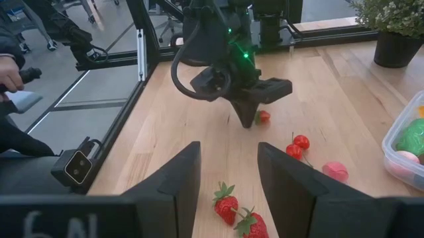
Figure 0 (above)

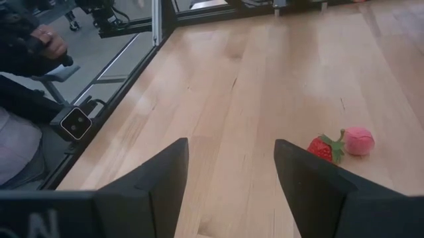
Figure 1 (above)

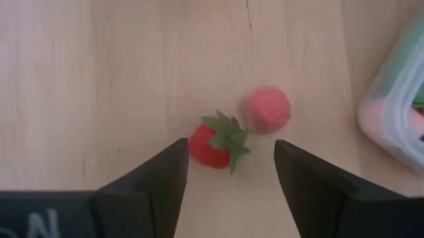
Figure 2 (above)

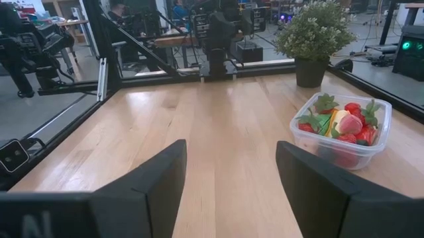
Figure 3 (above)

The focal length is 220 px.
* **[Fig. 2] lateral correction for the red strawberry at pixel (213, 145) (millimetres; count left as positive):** 9
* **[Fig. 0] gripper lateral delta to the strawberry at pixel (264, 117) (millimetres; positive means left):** -92
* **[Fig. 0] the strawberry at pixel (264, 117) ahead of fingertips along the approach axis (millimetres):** 292
